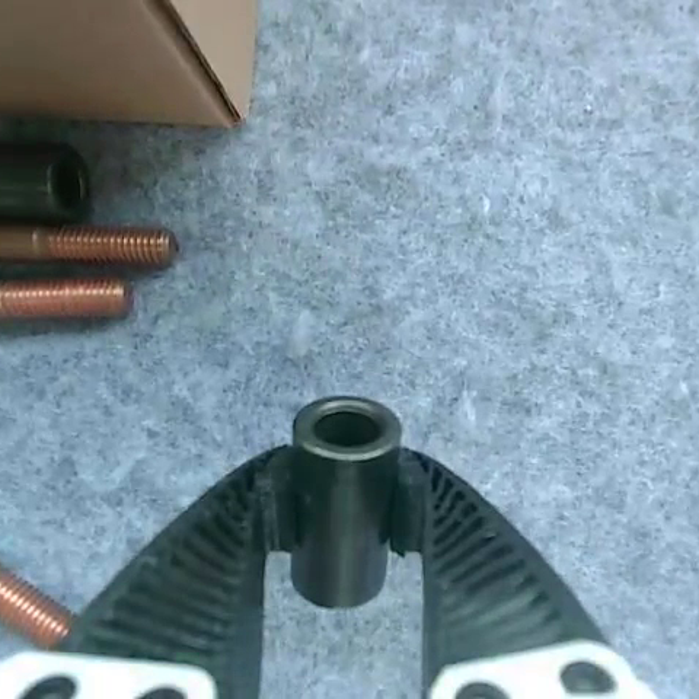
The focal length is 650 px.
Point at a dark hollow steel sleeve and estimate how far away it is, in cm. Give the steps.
Position in the image: (358, 462)
Endpoints: (333, 605), (349, 398)
Span in the image = √((349 - 333)² + (605 - 398)²) = 208 px
Physical span ≈ 3.7 cm
Depth = focal length · physical span / span in the image = 650 · 3.7 / 208 = 11.6 cm
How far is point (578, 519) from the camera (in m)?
0.156
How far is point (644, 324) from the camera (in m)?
0.159
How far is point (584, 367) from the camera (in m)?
0.158
